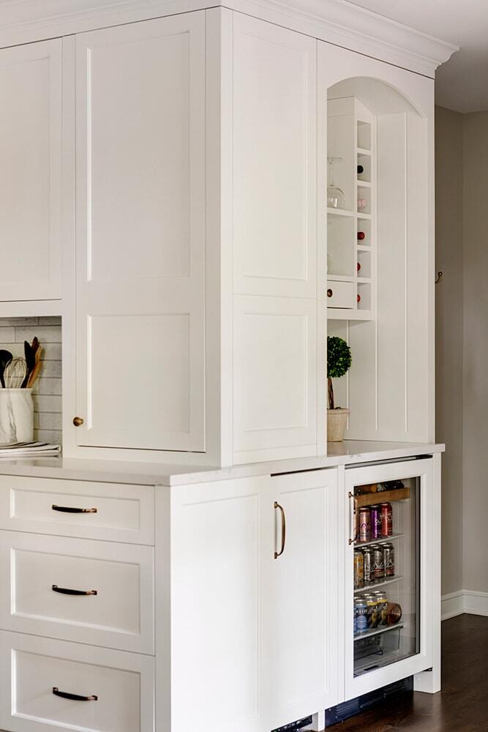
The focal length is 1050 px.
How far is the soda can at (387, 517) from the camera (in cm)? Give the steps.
Opposite edges: (386, 502), (387, 537)
Real span ≈ 12.9 cm
Span in the image = √((387 − 386)² + (537 − 502)²) = 35 px
Depth = focal length × real span ÷ span in the image = 1050 × 12.9 ÷ 35 = 387.0 cm
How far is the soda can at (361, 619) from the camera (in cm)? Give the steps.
Opposite edges: (360, 598), (360, 634)
Real span ≈ 13.1 cm
Span in the image = 634 − 598 = 36 px
Depth = focal length × real span ÷ span in the image = 1050 × 13.1 ÷ 36 = 382.1 cm
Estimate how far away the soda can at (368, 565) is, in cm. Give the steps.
Opposite edges: (367, 547), (368, 584)
Real span ≈ 13.6 cm
Span in the image = √((368 − 367)² + (584 − 547)²) = 37 px
Depth = focal length × real span ÷ span in the image = 1050 × 13.6 ÷ 37 = 385.9 cm
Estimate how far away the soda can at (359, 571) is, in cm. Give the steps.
Opposite edges: (359, 549), (358, 588)
Real span ≈ 14.0 cm
Span in the image = √((359 − 358)² + (588 − 549)²) = 39 px
Depth = focal length × real span ÷ span in the image = 1050 × 14.0 ÷ 39 = 376.9 cm
